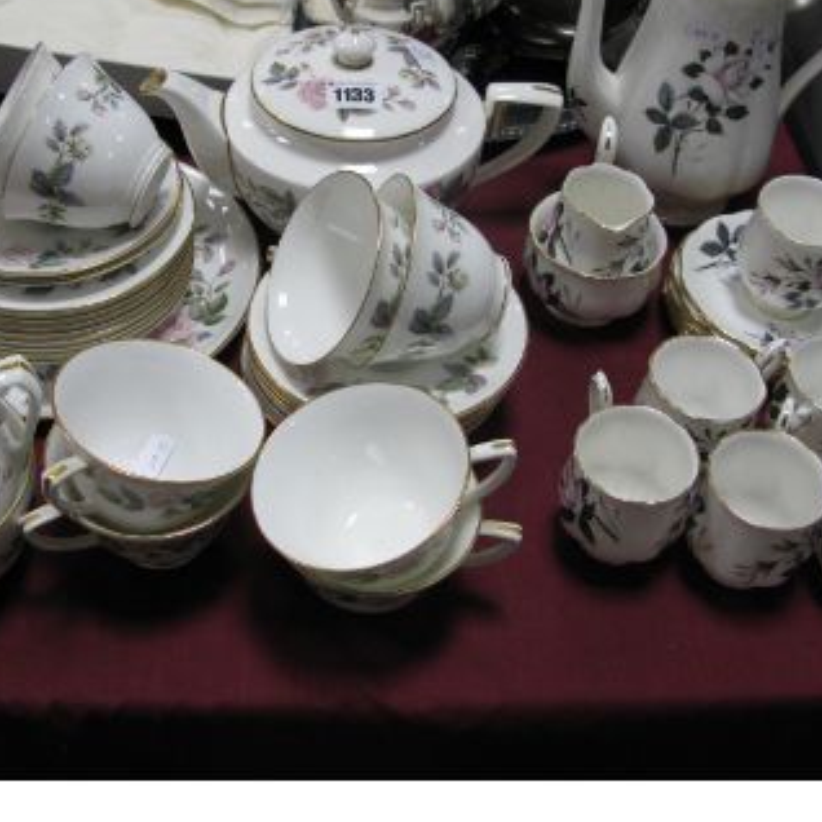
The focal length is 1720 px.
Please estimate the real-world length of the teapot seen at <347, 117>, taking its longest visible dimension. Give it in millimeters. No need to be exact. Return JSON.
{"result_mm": 229}
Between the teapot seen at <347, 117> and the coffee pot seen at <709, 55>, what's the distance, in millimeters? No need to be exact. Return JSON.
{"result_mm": 214}
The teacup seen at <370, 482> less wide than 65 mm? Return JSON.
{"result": false}
